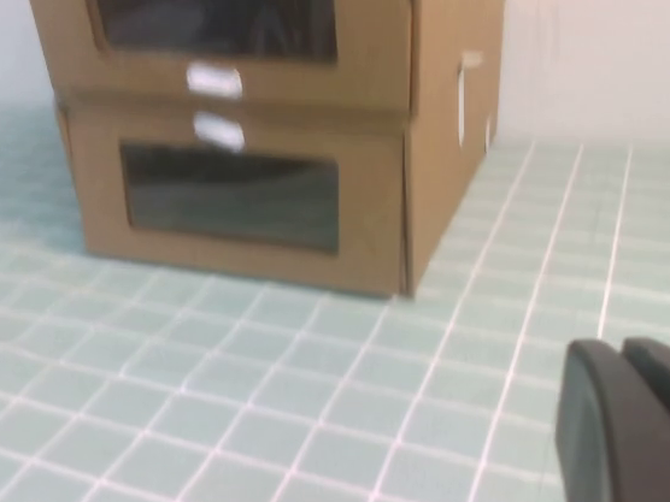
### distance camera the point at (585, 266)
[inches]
22 in.

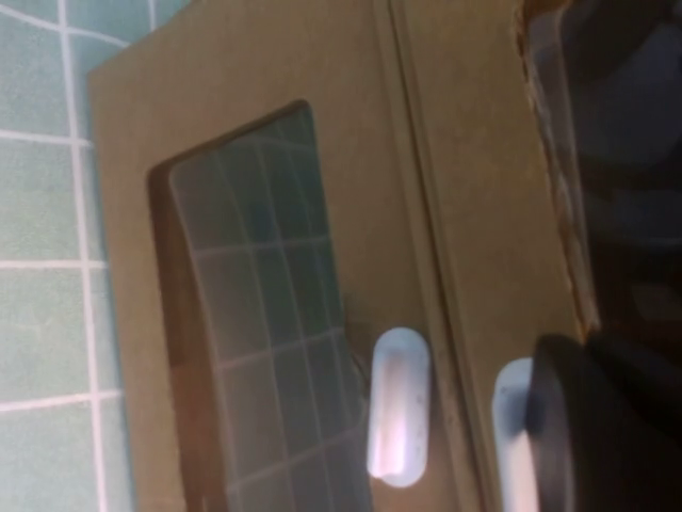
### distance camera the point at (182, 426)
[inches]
9 in.

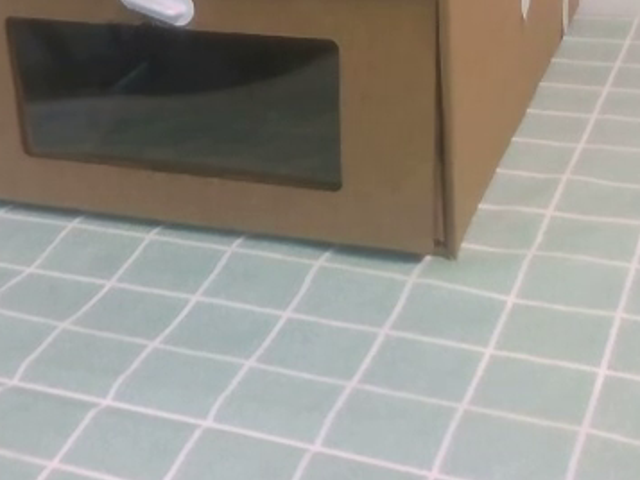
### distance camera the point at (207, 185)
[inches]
22 in.

